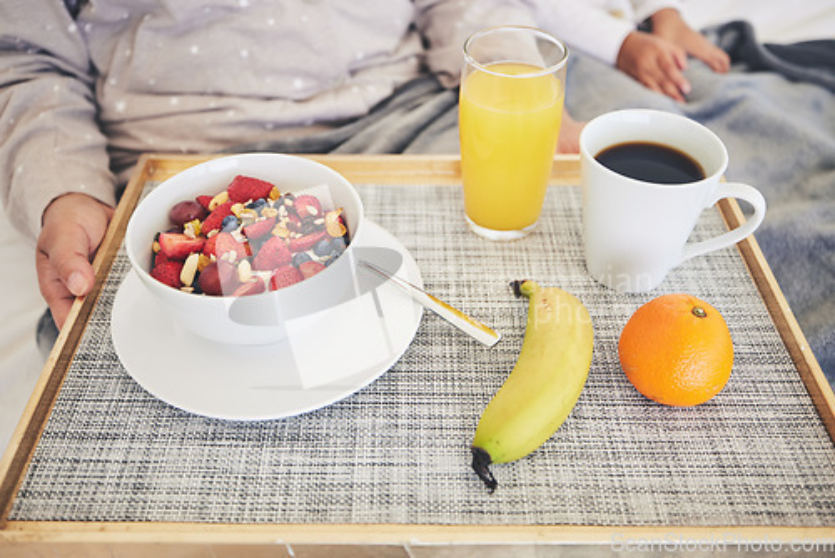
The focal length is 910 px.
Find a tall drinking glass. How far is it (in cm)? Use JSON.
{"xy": [510, 126], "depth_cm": 63.5}
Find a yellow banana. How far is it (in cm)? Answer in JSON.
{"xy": [536, 380], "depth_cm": 54.8}
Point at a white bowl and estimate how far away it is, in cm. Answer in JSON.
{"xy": [256, 306], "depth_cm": 53.7}
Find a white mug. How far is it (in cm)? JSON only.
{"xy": [652, 207], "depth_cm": 59.4}
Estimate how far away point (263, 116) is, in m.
0.842
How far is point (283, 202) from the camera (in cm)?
60.7
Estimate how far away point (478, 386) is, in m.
0.577
